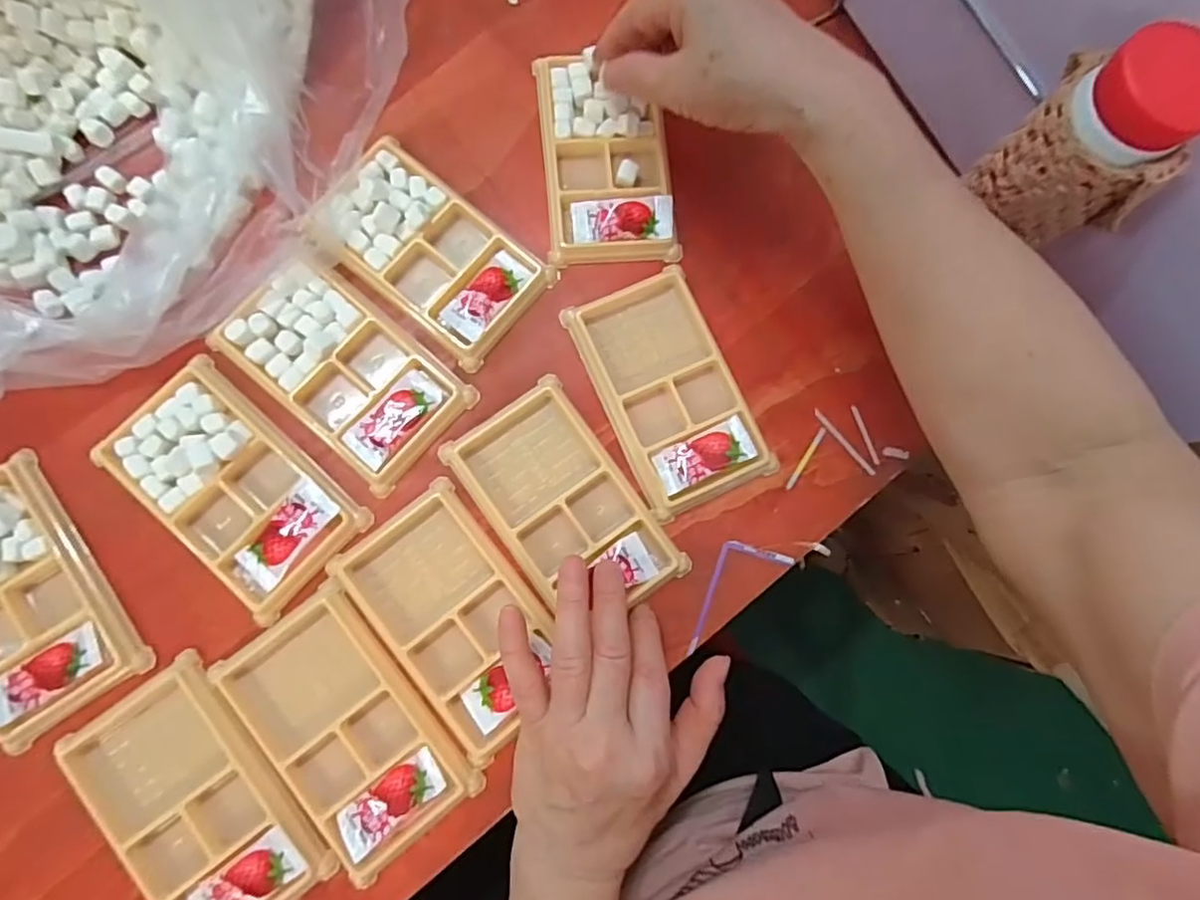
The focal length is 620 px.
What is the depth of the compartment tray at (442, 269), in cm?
36.7
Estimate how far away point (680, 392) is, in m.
0.36
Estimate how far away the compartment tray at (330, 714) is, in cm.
32.9
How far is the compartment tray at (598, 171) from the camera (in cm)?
38.6
